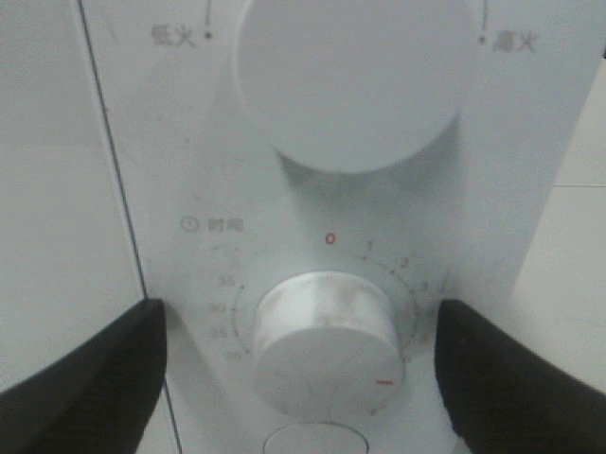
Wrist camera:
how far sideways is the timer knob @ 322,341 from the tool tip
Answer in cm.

0.4 right

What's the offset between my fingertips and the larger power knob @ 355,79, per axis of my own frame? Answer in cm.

0.7 right / 6.5 up / 2.7 back

